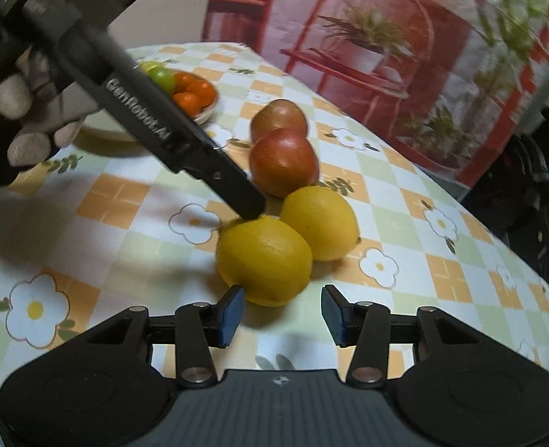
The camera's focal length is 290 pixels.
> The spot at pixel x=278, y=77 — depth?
Roughly 51.3 cm.
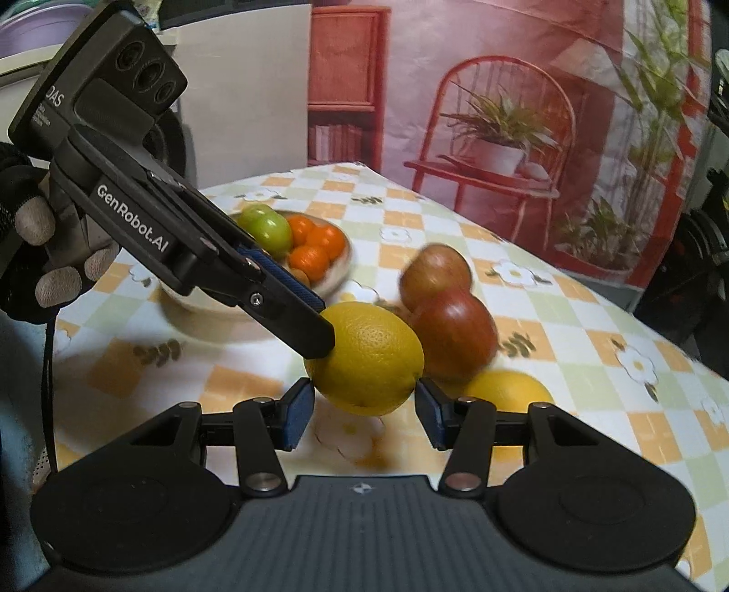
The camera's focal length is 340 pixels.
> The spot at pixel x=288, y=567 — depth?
Roughly 3.5 cm.
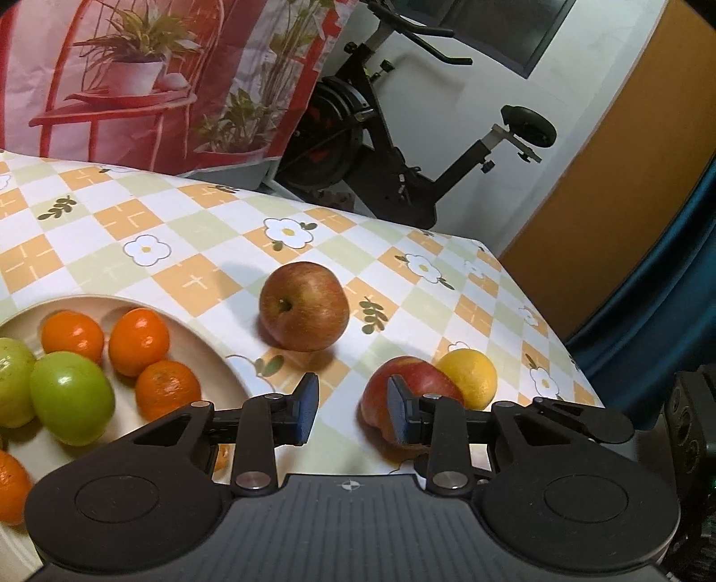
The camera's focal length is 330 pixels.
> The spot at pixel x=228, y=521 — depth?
Roughly 4.7 cm.
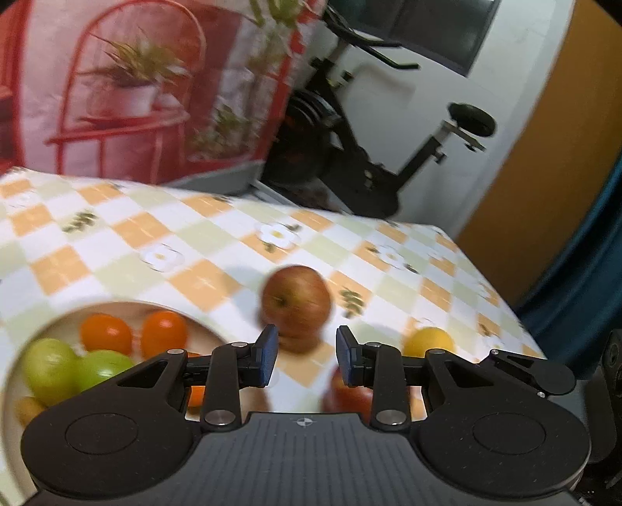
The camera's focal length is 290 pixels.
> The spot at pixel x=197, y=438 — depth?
Roughly 5.4 cm.
